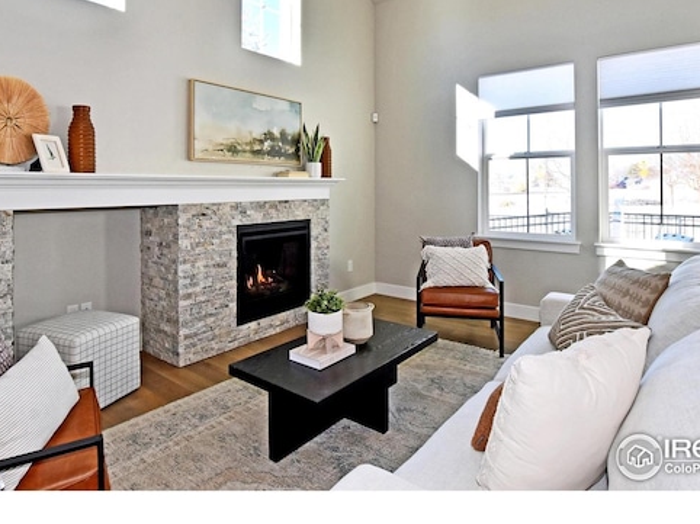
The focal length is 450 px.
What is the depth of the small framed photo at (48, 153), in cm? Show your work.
Opposite edges: (45, 134), (56, 173)
Real size ≈ 24.8 cm
Size in the image = √((56 − 45)² + (173 − 134)²) = 41 px
Distance = focal length × real size / size in the image = 450 × 24.8 / 41 = 272.2 cm
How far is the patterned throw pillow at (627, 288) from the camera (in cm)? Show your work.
Opposite edges: (603, 271), (657, 301)
Real size ≈ 28.7 cm
Size in the image = √((657 − 603)² + (301 − 271)²) = 62 px
Distance = focal length × real size / size in the image = 450 × 28.7 / 62 = 208.3 cm
